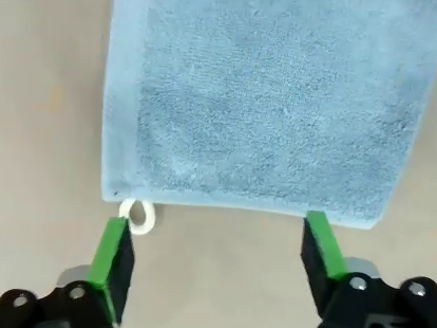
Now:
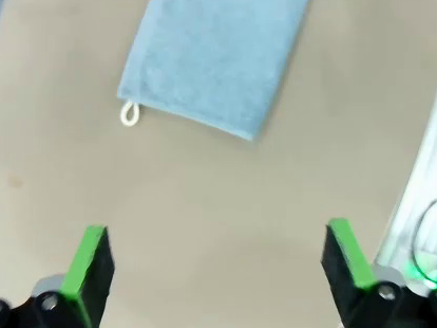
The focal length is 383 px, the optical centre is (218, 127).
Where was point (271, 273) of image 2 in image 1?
out of view
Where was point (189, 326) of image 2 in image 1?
out of view
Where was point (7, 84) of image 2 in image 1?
out of view
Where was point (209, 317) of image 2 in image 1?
out of view
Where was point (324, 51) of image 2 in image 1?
out of view
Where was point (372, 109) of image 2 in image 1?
out of view
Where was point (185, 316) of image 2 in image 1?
out of view
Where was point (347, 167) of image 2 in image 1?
out of view
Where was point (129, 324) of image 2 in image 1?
out of view
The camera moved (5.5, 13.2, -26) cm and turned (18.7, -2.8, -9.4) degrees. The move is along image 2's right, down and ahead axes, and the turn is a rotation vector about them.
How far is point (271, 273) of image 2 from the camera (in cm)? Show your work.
Same point in image 1: out of view, so can't triangulate
Depth by eye ≈ 47.6 cm
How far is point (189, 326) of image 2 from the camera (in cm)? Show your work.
Same point in image 1: out of view, so can't triangulate
Depth by eye ≈ 48.2 cm
